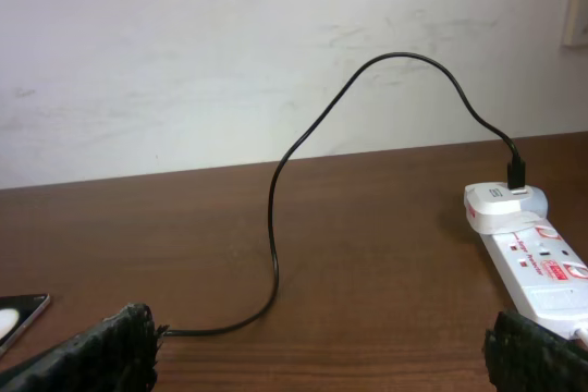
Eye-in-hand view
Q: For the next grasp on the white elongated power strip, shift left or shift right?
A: right
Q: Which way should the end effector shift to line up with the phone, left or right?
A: left
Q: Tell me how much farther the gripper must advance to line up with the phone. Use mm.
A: about 202 millimetres
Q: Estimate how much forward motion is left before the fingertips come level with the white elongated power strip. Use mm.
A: about 140 millimetres
